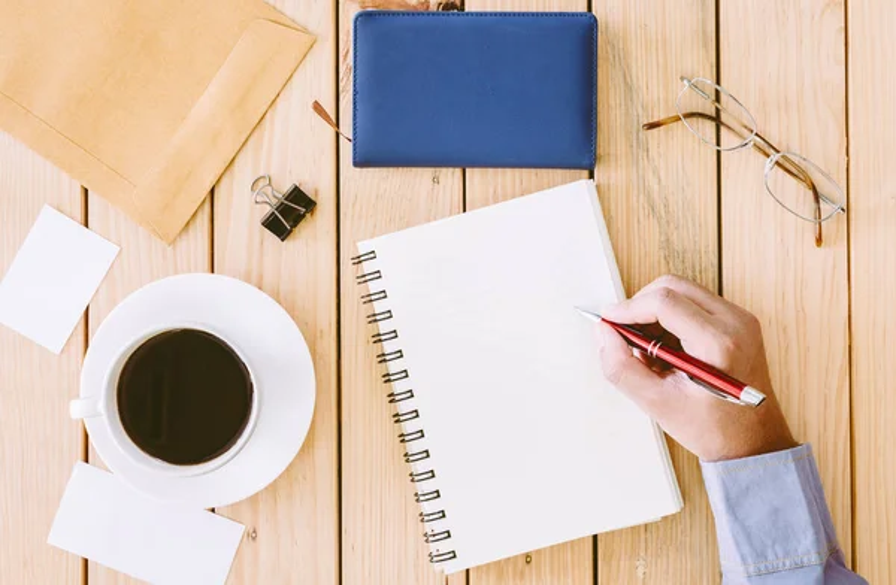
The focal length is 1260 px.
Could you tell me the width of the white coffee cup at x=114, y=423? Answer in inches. 3.5in
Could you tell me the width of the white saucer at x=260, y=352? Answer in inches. 5.8in
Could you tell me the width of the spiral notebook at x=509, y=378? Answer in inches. 5.3in
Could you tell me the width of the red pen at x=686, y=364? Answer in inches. 0.4in
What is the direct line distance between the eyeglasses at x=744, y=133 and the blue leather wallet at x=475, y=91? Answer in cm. 18.1cm
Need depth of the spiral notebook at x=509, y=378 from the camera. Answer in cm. 82.3cm
